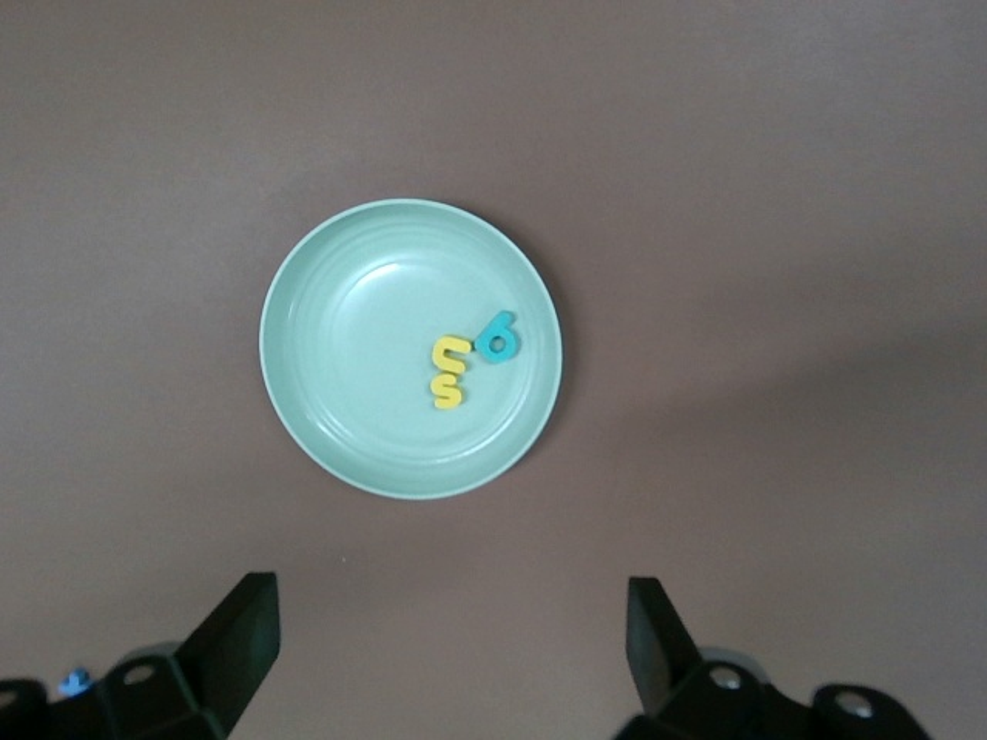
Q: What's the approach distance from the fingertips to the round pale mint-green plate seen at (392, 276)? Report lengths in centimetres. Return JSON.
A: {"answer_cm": 24.6}
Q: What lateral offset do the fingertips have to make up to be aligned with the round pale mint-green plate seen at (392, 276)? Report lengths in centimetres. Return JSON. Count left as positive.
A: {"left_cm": 5.6}
